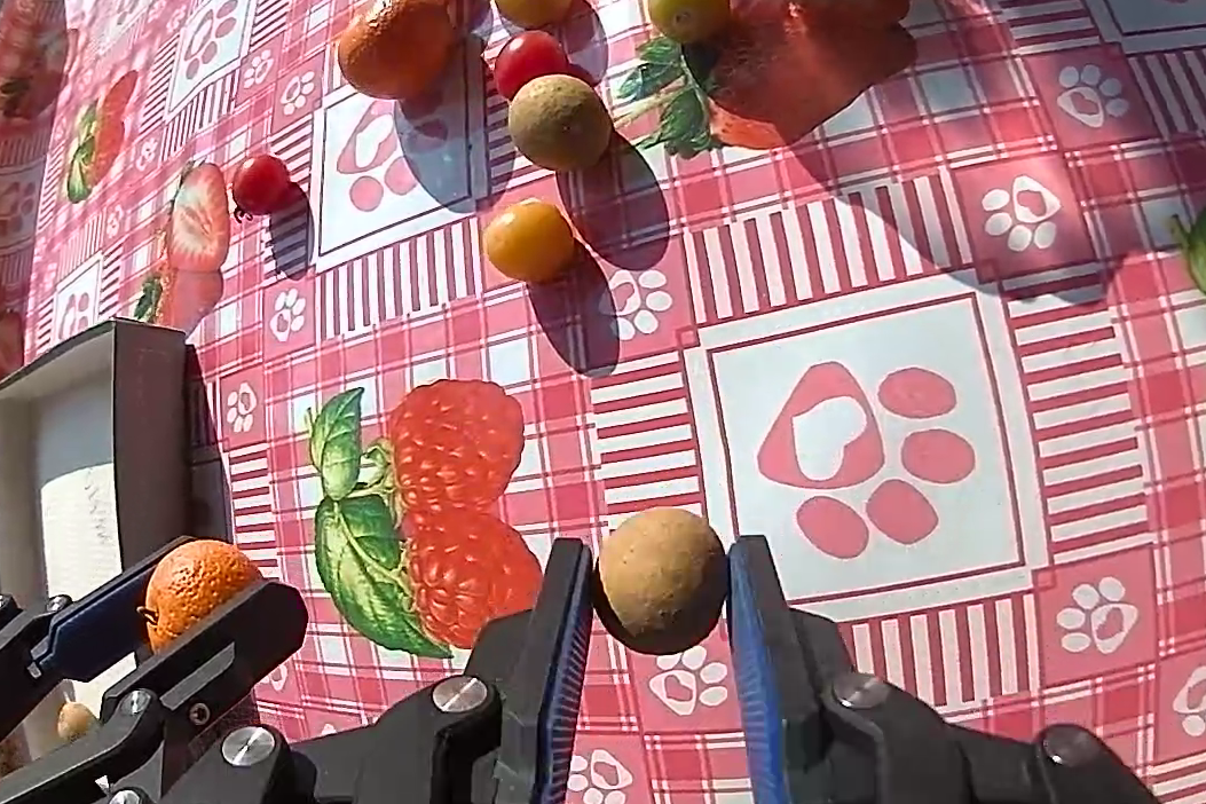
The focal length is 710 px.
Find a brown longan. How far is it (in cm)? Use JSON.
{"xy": [662, 582], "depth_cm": 11.0}
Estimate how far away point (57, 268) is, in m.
0.312
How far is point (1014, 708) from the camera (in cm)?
13.3
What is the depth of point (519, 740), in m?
0.074
